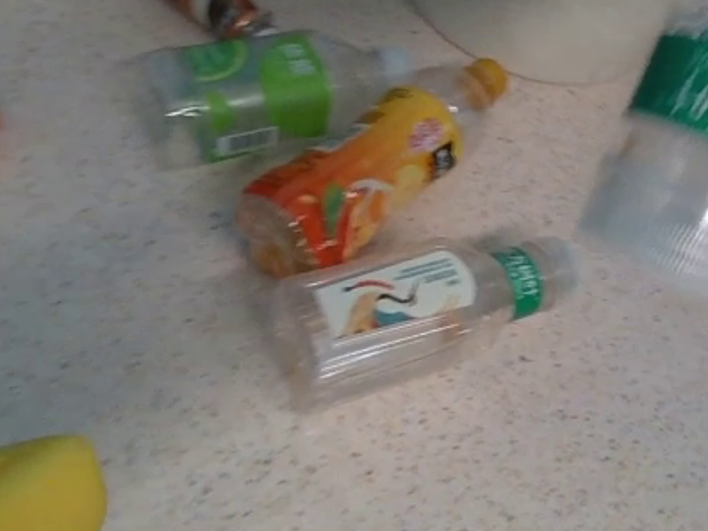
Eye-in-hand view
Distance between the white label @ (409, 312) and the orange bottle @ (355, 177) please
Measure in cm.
7.9 centimeters
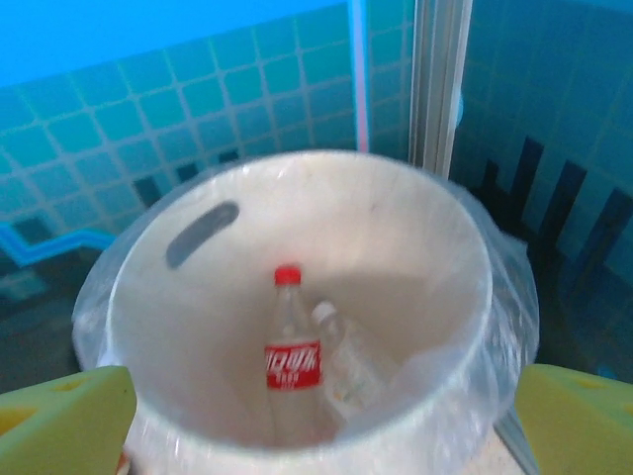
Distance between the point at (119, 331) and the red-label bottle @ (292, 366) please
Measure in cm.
19.0 centimeters
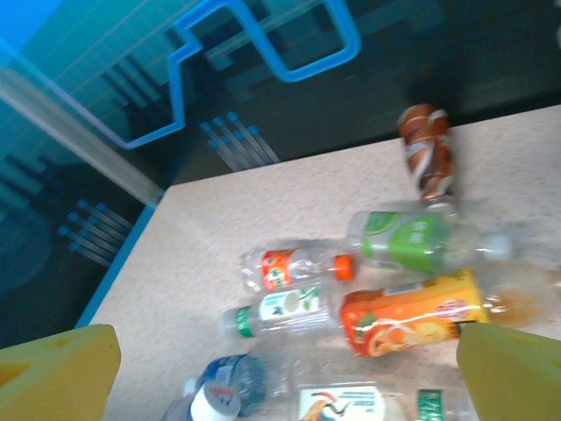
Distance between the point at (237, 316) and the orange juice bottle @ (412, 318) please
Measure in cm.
21.6 centimeters
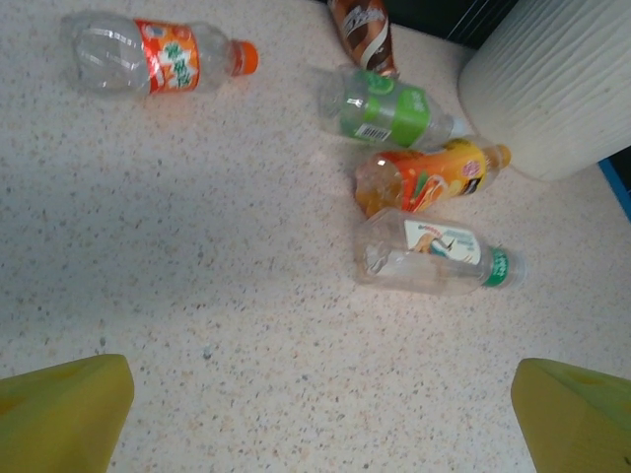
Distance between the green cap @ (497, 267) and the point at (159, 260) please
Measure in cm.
28.2 centimeters
